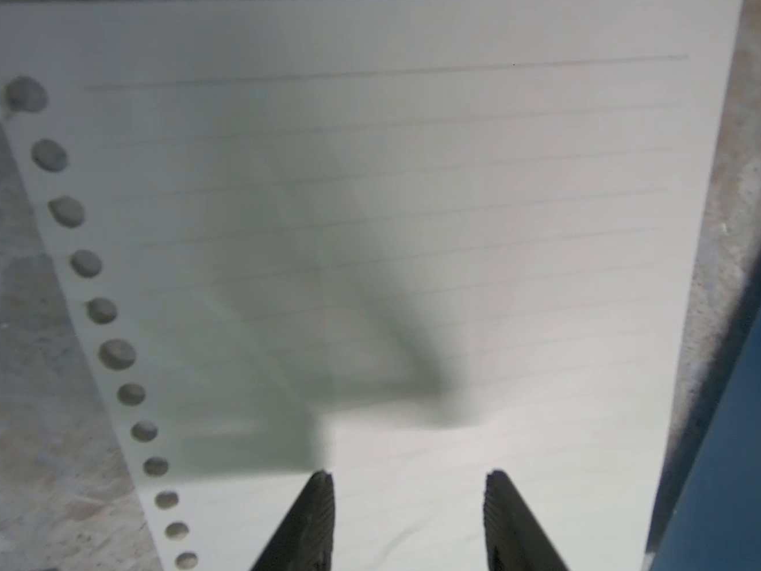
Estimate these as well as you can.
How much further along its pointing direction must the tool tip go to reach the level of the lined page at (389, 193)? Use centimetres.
Around 2.1 cm to go.
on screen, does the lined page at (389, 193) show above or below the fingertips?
The lined page at (389, 193) appears above the fingertips in the photo.
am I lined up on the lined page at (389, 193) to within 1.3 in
no
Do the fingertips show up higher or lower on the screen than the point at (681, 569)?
The fingertips are higher in the camera image.
